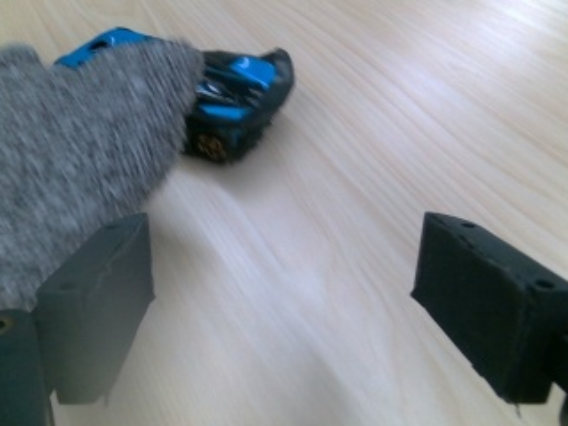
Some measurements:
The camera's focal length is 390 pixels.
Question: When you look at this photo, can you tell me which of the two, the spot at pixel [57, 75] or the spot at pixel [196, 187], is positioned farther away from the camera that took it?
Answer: The spot at pixel [196, 187] sits farther back.

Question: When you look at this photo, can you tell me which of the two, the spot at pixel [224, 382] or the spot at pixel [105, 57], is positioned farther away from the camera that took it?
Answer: The spot at pixel [224, 382] sits farther back.

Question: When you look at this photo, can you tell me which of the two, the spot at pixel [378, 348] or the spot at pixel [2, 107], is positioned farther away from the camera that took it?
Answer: The spot at pixel [378, 348] sits farther back.

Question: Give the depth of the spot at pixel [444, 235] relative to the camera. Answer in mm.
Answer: The spot at pixel [444, 235] sits about 89 millimeters away.

